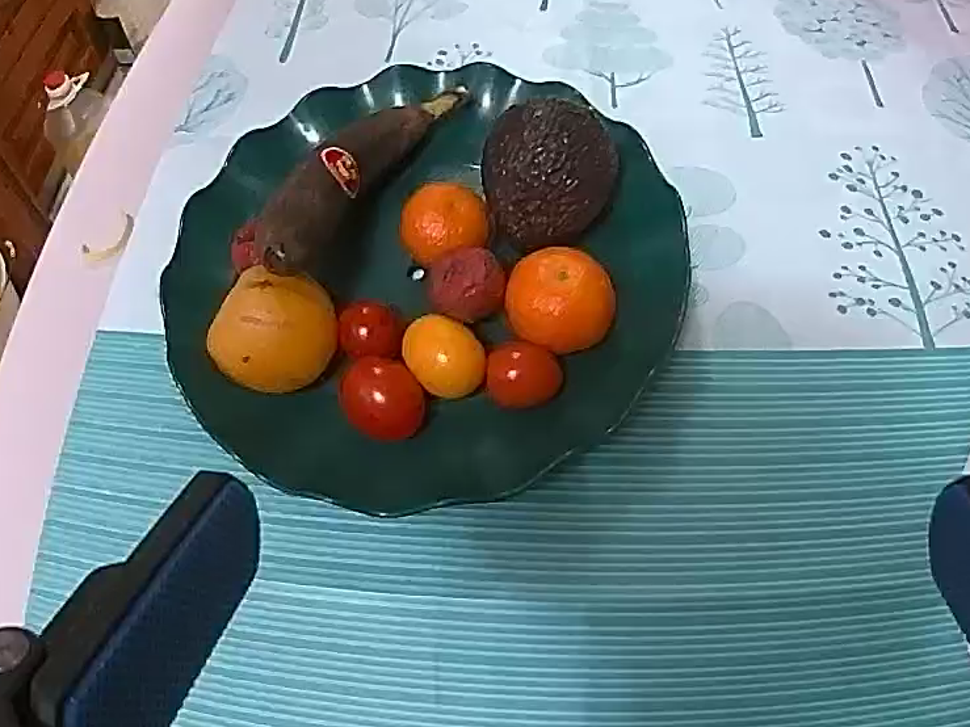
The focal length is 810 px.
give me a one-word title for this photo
produce

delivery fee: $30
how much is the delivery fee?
the delivery fee is $30.

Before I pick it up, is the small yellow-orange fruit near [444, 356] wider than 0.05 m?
nope

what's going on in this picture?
a wavy-edged green plate of mixed fruit and small tomatoes sits on a table, with parts of a gripper showing at the edges.

